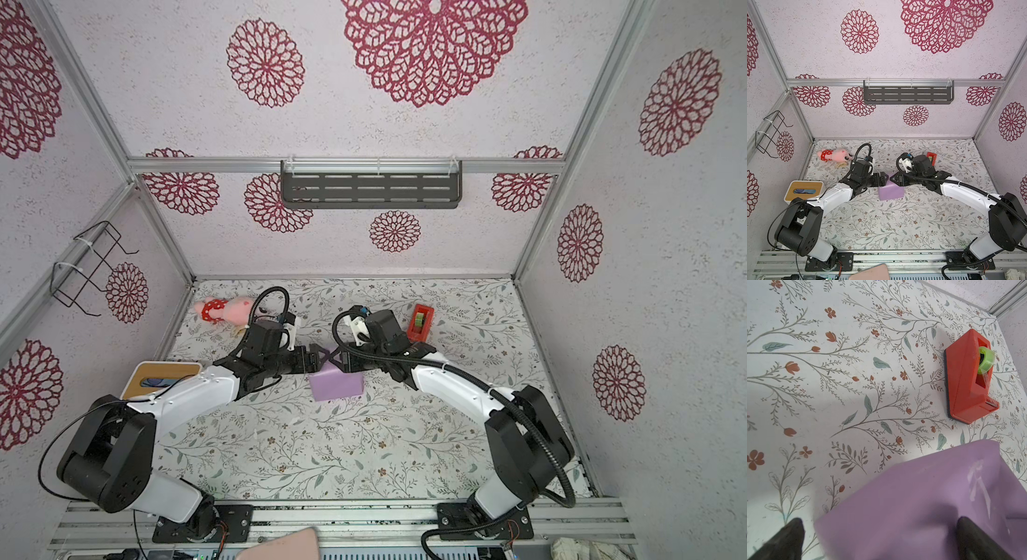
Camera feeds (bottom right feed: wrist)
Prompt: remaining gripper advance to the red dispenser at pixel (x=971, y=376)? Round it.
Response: 0.24 m forward.

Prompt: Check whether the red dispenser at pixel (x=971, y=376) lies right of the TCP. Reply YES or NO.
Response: YES.

